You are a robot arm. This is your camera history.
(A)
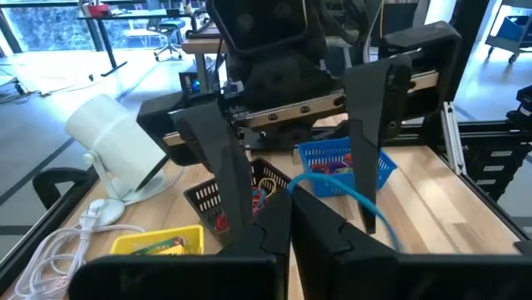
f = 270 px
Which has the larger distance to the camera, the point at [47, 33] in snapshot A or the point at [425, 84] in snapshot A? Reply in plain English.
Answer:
The point at [47, 33] in snapshot A is farther.
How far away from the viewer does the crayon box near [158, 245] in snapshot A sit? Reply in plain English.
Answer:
The depth is 0.355 m.
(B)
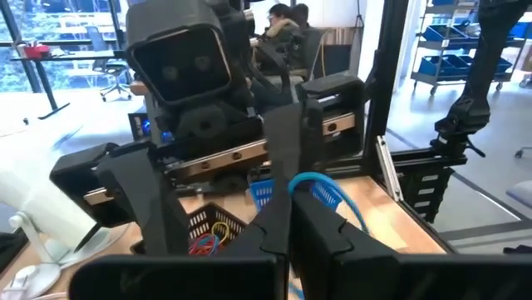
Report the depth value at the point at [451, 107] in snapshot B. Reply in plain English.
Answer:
The camera is 0.677 m from the point at [451, 107] in snapshot B.
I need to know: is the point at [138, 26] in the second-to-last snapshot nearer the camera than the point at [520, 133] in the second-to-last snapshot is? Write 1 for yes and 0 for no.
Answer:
0
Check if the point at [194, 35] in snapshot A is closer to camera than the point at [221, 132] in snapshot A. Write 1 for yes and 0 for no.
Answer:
0
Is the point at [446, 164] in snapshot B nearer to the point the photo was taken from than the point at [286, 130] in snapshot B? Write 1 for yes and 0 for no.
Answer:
0
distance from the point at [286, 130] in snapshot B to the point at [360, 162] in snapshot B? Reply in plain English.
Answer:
0.593 m
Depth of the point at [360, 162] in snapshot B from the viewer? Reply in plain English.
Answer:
Maybe 0.687 m.
